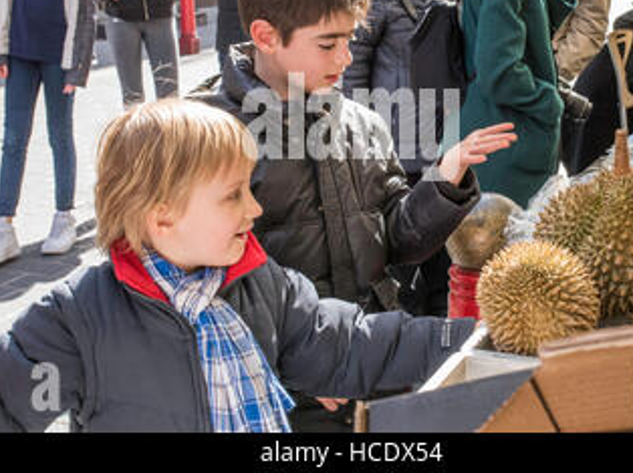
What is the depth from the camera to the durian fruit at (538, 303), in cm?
158.6
